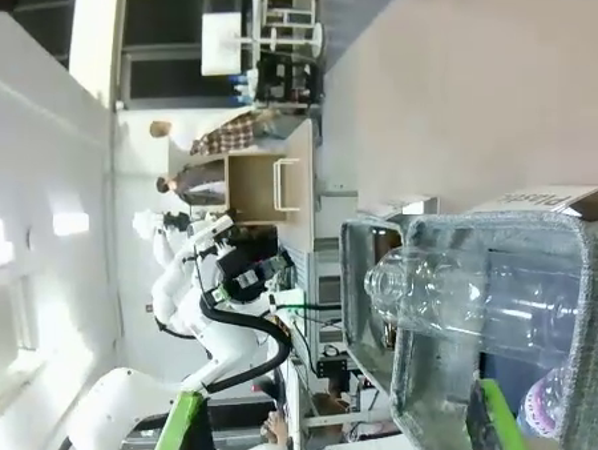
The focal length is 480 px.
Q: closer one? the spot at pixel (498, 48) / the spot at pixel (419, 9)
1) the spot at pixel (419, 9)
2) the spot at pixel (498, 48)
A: 2) the spot at pixel (498, 48)
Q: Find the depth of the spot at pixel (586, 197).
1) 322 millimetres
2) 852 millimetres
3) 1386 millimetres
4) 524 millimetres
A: 1) 322 millimetres
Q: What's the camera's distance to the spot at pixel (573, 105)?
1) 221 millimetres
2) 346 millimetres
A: 2) 346 millimetres
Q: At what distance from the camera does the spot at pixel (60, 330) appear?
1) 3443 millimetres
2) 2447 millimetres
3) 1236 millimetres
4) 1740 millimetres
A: 1) 3443 millimetres
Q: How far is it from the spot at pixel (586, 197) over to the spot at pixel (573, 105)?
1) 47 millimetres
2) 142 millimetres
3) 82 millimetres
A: 3) 82 millimetres
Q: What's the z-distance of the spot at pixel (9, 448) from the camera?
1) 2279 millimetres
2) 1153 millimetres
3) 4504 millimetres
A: 1) 2279 millimetres
